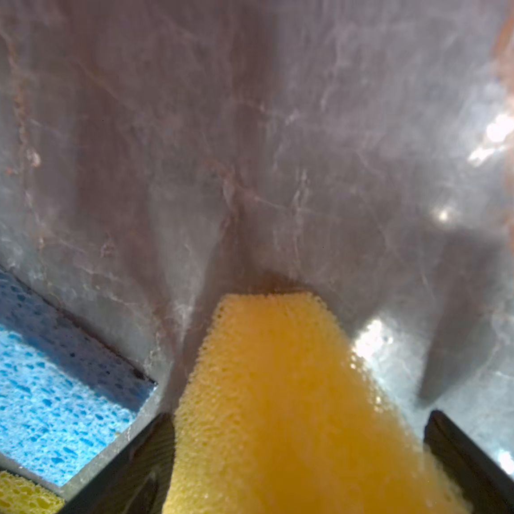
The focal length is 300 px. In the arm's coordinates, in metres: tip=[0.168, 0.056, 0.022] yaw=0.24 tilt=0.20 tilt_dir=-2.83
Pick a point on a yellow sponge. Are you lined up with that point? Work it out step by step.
Yellow sponge: pixel (2, 491)
Going straight down, the gripper lands at: (300, 391)
Error right in the picture ≈ -0.157 m
Error up in the picture ≈ -0.087 m
Picture right, in the arm's axes = (cos(yaw), sin(yaw)) = (cos(0.24), sin(0.24)) = (0.971, 0.238)
Picture up, in the arm's axes = (-sin(yaw), cos(yaw)) = (-0.238, 0.971)
Move = error right × picture right + error up × picture up = -0.157 × (0.971, 0.238) + (-0.087) × (-0.238, 0.971) = (-0.132, -0.122) m
New position = tip + move = (0.168, 0.056) + (-0.132, -0.122) = (0.036, -0.066) m
Length of the move = √((-0.132)² + (-0.122)²) = 0.180 m
Lined up (within 0.02 m)? 0.180 ≥ 0.02, so no
